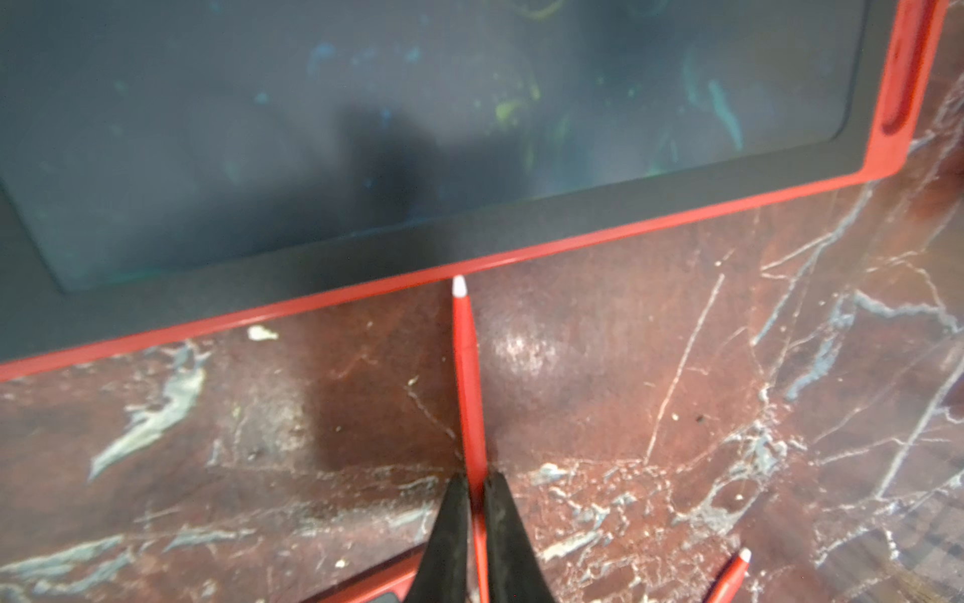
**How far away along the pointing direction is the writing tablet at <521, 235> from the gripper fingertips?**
1 centimetre.

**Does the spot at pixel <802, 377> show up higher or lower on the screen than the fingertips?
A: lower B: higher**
B

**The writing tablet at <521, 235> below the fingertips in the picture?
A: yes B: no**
B

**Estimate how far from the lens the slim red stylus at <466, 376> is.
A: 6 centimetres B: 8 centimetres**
B

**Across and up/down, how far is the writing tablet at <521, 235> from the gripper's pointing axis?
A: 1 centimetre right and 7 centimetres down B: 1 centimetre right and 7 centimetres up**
B

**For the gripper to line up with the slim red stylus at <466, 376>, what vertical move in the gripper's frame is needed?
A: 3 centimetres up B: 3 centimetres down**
A

